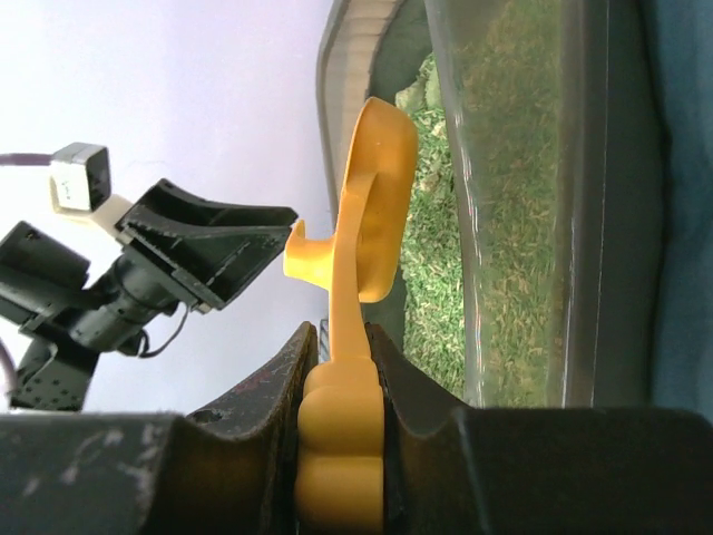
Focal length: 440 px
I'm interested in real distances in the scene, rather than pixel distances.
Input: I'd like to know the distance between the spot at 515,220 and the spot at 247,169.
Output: 0.673 metres
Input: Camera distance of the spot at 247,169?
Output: 0.761 metres
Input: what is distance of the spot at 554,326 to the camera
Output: 0.152 metres
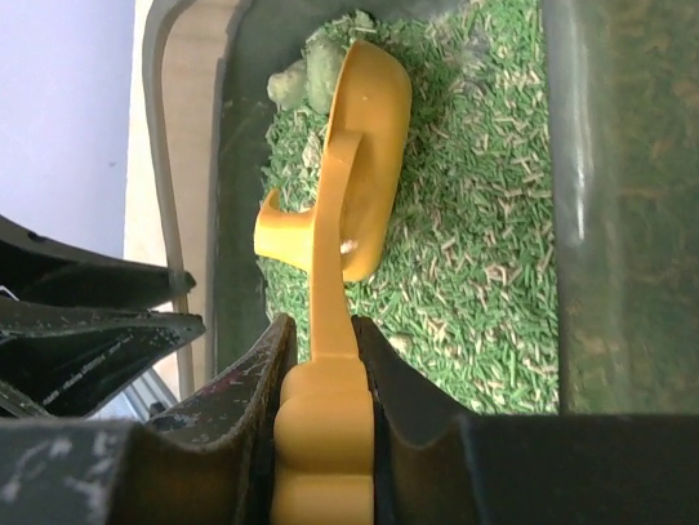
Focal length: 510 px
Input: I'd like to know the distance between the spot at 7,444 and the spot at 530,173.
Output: 0.194 metres
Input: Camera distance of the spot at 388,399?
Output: 0.087 metres
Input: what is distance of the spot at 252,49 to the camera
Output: 0.268 metres
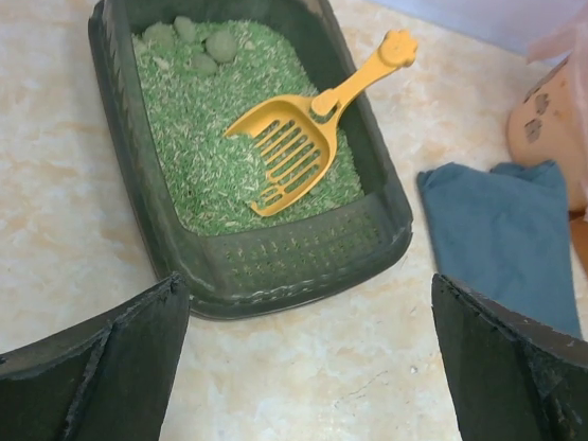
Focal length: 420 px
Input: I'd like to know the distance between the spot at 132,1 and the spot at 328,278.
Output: 0.338 metres
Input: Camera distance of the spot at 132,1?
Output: 0.424 metres
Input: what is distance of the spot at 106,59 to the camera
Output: 0.365 metres
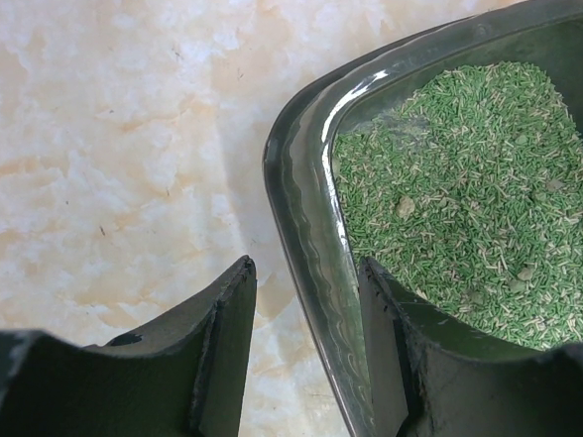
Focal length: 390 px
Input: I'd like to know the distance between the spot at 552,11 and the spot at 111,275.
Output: 0.321 metres
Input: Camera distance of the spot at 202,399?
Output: 0.076 metres
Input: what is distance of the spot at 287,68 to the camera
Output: 0.305 metres
